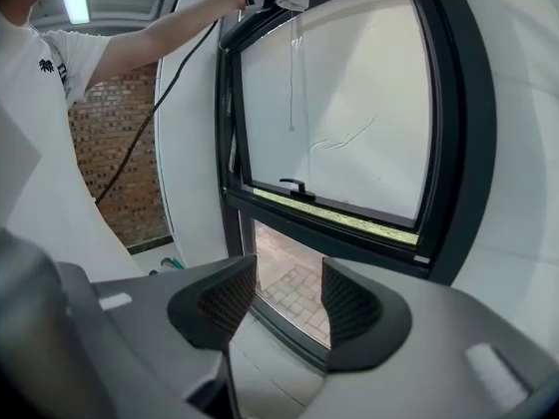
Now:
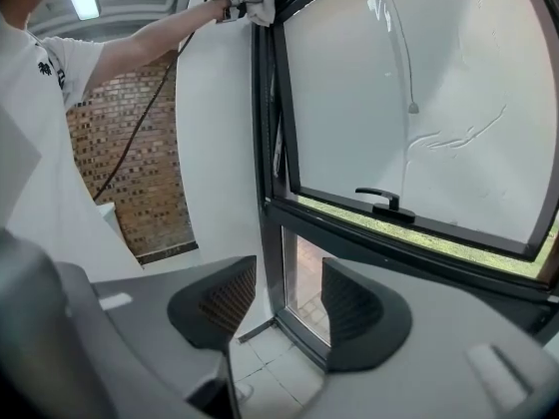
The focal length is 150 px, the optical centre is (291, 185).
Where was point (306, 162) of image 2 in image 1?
[254, 160]
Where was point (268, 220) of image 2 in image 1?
[226, 206]
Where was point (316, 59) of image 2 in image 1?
[259, 85]
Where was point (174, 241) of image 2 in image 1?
[150, 236]
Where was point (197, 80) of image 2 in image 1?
[173, 100]
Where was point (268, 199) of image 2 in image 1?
[225, 188]
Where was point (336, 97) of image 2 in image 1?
[270, 114]
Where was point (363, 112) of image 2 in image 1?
[285, 125]
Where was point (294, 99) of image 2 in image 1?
[246, 113]
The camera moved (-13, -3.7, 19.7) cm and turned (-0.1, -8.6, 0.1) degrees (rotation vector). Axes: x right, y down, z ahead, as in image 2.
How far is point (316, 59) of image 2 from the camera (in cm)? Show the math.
Match in image 1: (259, 85)
Lens distortion: too large to triangulate
Depth by eye ≈ 38.7 cm
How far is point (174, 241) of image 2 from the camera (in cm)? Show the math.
Match in image 1: (150, 236)
Lens distortion: too large to triangulate
Depth by eye ≈ 136.0 cm
